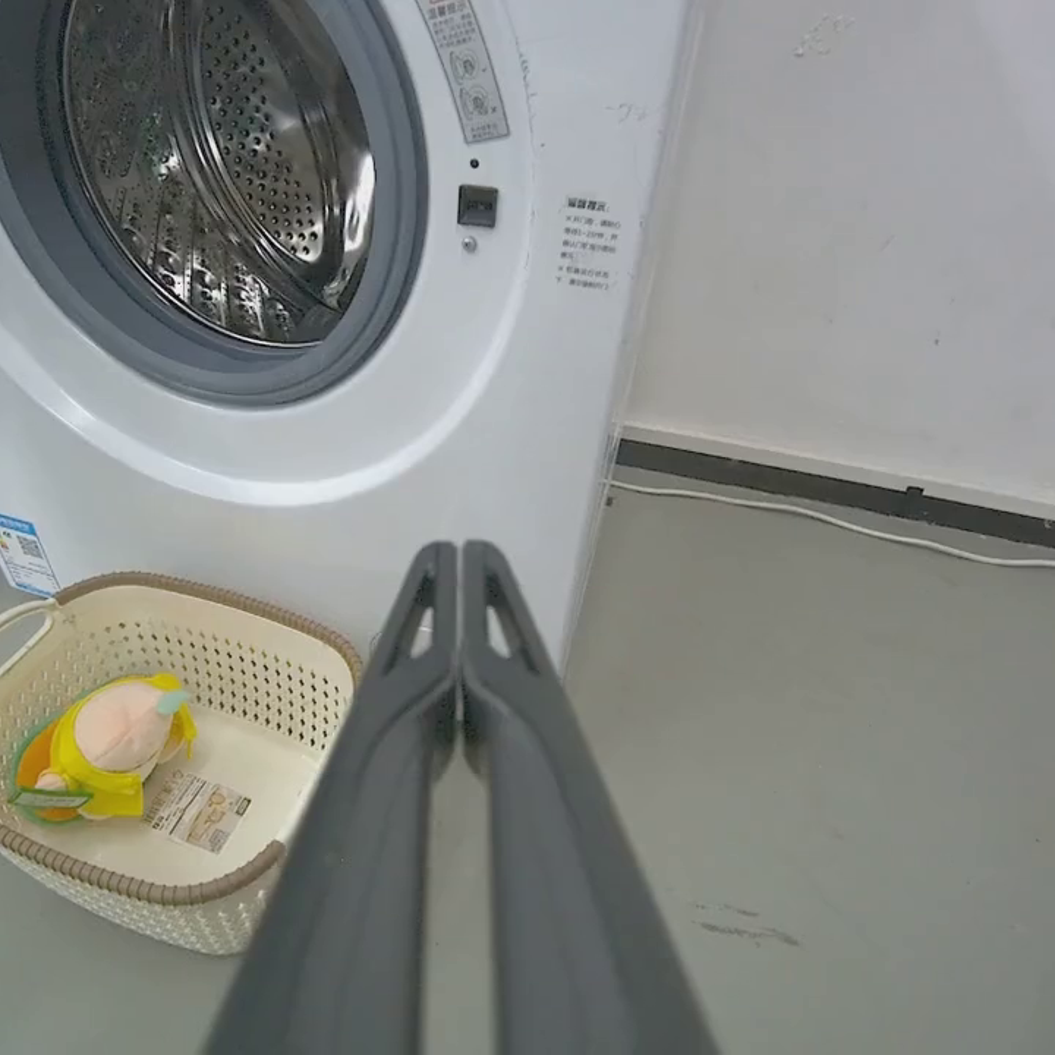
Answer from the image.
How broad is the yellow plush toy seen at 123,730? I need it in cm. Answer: 9.6 cm
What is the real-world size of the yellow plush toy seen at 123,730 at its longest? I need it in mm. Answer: 149 mm
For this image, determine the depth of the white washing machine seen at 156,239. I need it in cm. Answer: 57.8 cm
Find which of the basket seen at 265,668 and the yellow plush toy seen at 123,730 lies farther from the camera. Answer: the basket
